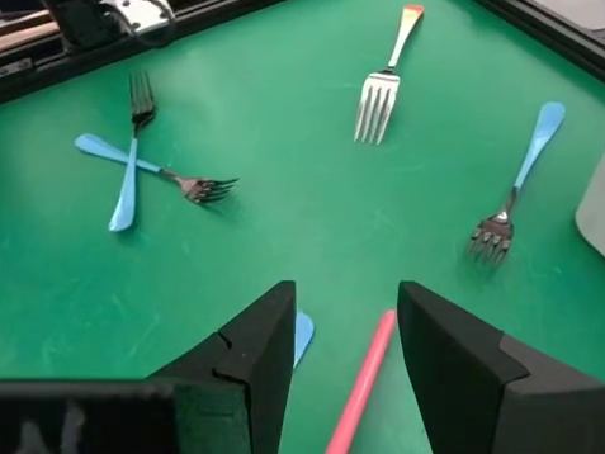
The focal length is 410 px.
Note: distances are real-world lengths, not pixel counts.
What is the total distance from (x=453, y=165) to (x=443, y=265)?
86 mm

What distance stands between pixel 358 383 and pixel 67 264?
216 millimetres

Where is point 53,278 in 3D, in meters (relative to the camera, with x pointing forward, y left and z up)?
(0.285, 0.171, -0.035)

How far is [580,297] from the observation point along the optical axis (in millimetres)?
236

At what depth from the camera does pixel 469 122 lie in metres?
0.327

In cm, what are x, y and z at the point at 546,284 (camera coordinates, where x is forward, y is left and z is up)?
(24.3, -14.6, -3.4)

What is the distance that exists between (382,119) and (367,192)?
0.069 m

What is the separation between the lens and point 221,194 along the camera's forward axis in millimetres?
305

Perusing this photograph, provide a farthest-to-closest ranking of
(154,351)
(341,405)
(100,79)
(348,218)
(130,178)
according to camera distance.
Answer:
1. (100,79)
2. (130,178)
3. (348,218)
4. (154,351)
5. (341,405)

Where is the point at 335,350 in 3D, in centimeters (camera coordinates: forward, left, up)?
(23.5, -1.9, -7.1)

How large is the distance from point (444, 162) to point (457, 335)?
0.254 metres

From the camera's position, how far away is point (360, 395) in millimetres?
204

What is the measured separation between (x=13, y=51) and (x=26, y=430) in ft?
1.711

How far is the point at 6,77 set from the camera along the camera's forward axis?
40.1 cm

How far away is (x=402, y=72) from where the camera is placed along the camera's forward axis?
1.216ft

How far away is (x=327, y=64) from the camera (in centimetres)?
39.0

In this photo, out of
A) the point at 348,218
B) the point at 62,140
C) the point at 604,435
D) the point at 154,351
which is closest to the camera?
the point at 604,435

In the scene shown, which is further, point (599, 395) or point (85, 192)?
point (85, 192)

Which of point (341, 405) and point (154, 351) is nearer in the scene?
point (341, 405)

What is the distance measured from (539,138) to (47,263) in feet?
1.213

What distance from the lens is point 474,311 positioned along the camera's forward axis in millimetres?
238

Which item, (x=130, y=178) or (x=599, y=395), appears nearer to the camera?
(x=599, y=395)

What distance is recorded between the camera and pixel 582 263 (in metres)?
0.247
